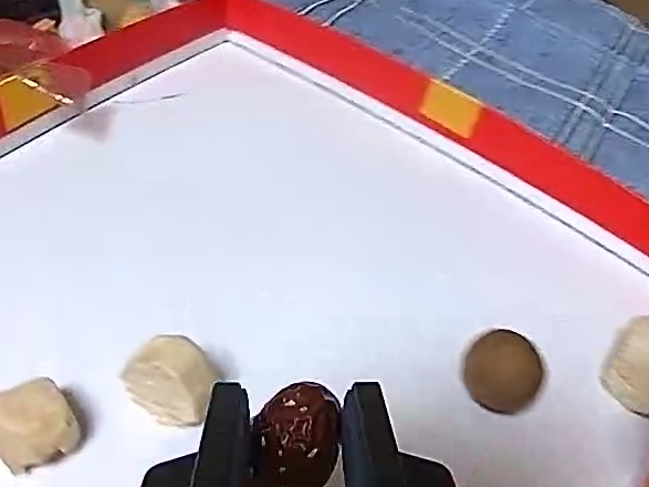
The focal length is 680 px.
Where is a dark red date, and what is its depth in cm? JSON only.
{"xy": [294, 451], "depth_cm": 12.3}
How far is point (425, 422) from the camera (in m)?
0.194
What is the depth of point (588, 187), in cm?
25.9
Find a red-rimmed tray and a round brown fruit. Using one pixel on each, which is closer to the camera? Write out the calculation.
Red-rimmed tray: pixel (499, 157), depth ≈ 27.9 cm
Round brown fruit: pixel (504, 370), depth ≈ 18.7 cm
Compare the depths: 18.7 < 27.9
Closer to the camera: round brown fruit
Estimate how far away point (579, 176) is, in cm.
25.9
